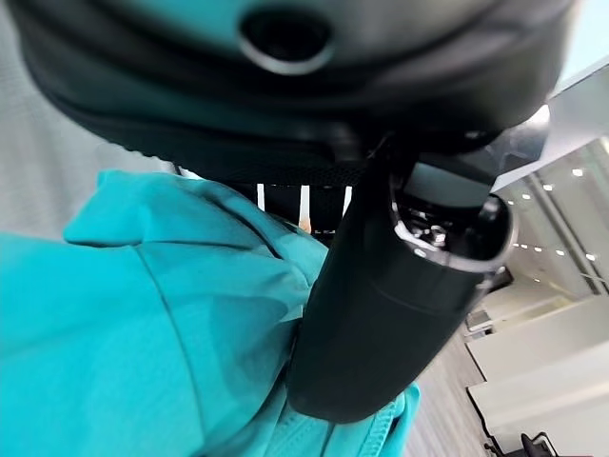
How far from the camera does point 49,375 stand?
7.3 cm

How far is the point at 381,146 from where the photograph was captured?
0.202ft

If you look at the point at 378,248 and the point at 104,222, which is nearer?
the point at 378,248

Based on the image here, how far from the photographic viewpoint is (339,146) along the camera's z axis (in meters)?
0.06

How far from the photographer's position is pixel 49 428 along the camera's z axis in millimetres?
67

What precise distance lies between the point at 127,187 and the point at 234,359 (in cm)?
6.6

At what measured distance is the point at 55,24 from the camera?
0.04 metres

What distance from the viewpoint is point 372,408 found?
8.5cm

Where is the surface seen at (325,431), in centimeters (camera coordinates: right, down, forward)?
(0.3, 6.2, 9.4)

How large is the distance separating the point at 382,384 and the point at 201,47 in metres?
0.08

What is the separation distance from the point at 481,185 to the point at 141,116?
7.1 centimetres

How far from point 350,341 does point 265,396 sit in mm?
38

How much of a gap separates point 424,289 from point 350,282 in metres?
0.02

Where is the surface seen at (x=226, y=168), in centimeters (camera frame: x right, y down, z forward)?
(-2.4, -1.9, 7.6)

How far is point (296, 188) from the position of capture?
0.375ft

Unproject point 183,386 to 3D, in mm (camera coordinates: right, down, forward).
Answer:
(-38, 41, 81)

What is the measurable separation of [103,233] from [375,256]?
87 mm

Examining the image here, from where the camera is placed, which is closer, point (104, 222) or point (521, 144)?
point (521, 144)

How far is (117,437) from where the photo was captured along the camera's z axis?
2.84 inches

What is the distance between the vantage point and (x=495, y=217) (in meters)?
0.07
